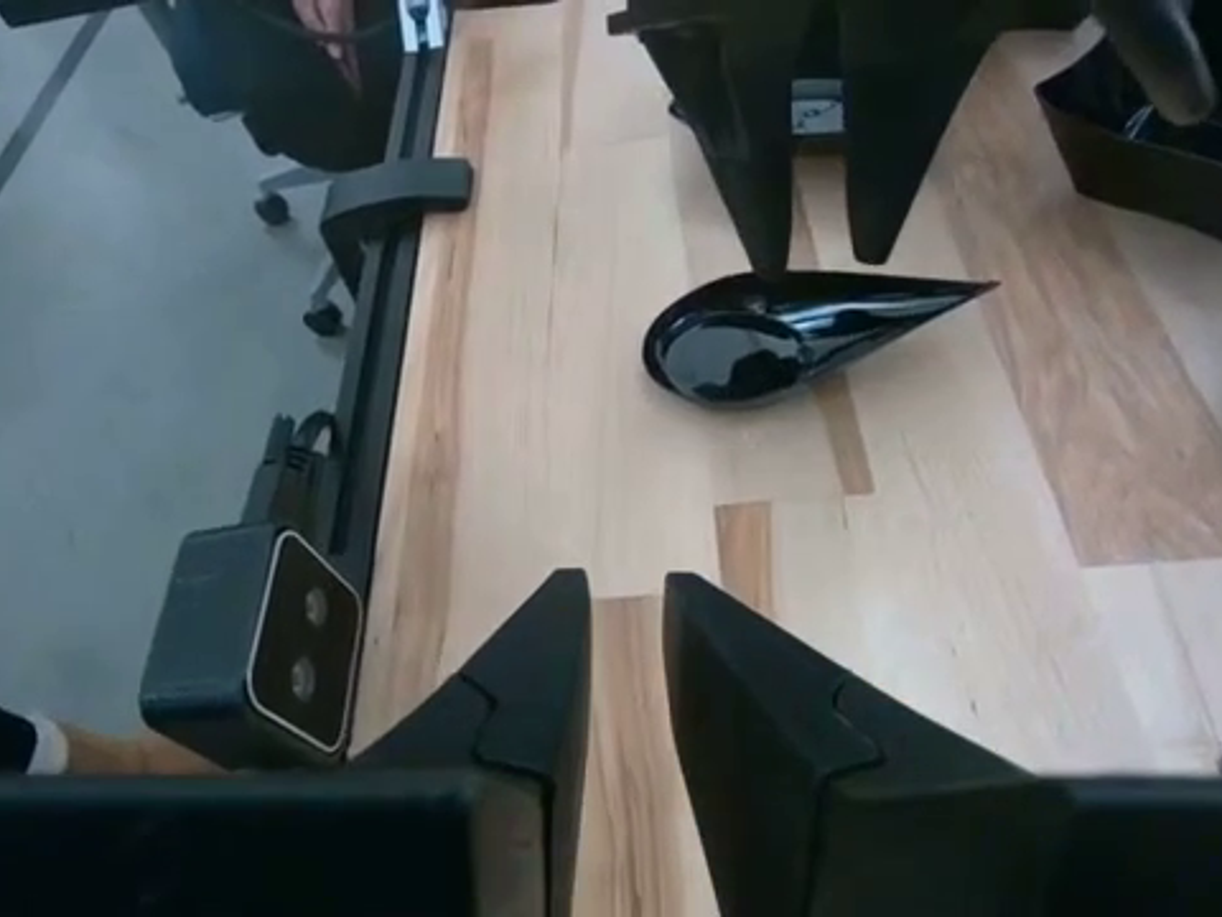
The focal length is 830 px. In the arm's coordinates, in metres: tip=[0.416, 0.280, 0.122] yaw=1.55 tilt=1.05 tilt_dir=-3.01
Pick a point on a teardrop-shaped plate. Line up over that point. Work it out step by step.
Teardrop-shaped plate: at (754, 334)
Spot straight below the gripper: (715, 821)
Gap right in the picture: about 0.031 m
Gap up in the picture: about 0.135 m
Picture right, in the arm's axes = (cos(yaw), sin(yaw)) = (cos(1.55), sin(1.55)) = (0.021, 1.000)
Picture up, in the arm's axes = (-sin(yaw), cos(yaw)) = (-1.000, 0.021)
Move = gap right * picture right + gap up * picture up = 0.031 * (0.021, 1.000) + 0.135 * (-1.000, 0.021) = (-0.134, 0.034) m
Goal = tip + move = (0.416, 0.280) + (-0.134, 0.034) = (0.282, 0.314) m
Length of the move = sqrt((-0.134)^2 + 0.034^2) = 0.138 m
Already lined up (within 0.02 m)? 0.138 >= 0.02, so no
